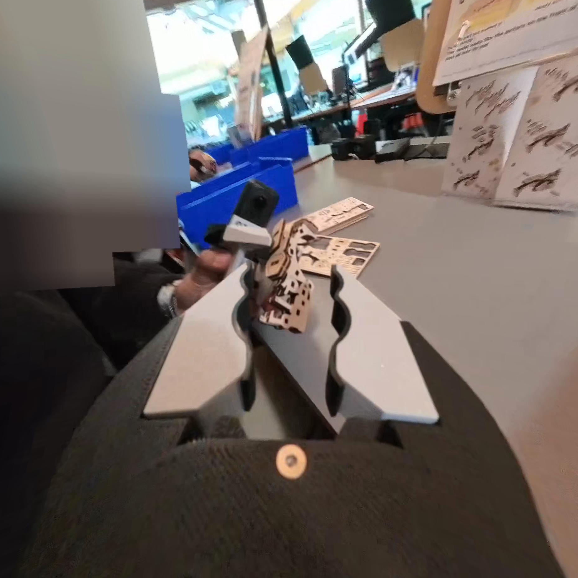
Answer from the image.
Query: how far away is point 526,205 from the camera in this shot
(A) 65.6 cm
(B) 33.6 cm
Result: (B) 33.6 cm
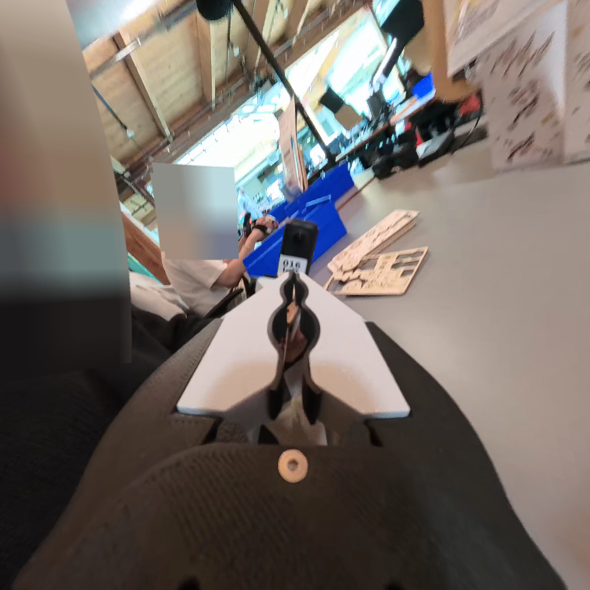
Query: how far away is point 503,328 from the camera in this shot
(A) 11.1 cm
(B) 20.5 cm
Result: (B) 20.5 cm
